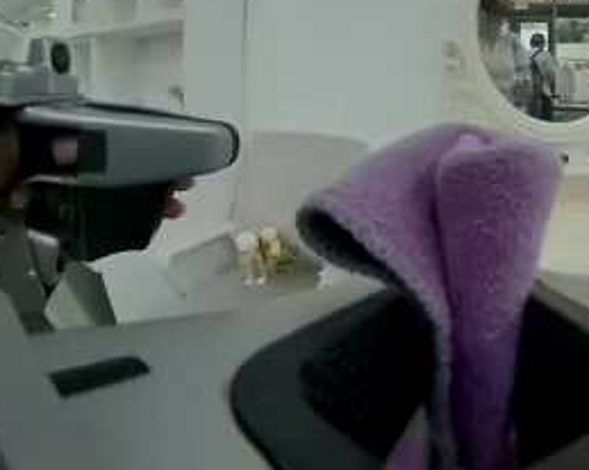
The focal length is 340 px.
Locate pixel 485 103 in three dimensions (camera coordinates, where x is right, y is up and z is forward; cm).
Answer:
(46.4, 31.7, 72.9)

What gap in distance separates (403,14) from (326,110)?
39.9 cm

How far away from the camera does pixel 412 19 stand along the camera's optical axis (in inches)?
31.23

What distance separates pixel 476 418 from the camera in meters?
0.10

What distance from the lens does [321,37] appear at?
101.2cm

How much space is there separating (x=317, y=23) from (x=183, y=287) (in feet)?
3.05

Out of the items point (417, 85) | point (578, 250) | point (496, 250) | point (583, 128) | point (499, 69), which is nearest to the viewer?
point (496, 250)

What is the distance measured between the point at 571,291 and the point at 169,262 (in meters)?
1.17

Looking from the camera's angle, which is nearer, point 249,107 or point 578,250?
point 578,250

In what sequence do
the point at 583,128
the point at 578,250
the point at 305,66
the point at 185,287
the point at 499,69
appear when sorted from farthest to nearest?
the point at 185,287 → the point at 305,66 → the point at 499,69 → the point at 583,128 → the point at 578,250

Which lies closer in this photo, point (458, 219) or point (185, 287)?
point (458, 219)

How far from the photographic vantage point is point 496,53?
2.258ft

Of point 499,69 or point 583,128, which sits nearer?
point 583,128

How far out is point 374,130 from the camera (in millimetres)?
996

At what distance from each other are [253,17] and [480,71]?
888 mm

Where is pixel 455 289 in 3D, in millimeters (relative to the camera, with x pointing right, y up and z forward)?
(41, -17, 90)

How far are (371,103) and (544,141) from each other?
1.723 feet

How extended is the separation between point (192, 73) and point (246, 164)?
0.37 m

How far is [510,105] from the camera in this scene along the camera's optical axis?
694 millimetres

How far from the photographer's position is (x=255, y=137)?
4.232ft

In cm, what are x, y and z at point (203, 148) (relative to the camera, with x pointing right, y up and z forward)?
(-4.8, 4.1, 18.7)

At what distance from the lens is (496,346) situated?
3.45 inches

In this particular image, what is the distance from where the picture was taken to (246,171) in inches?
52.78
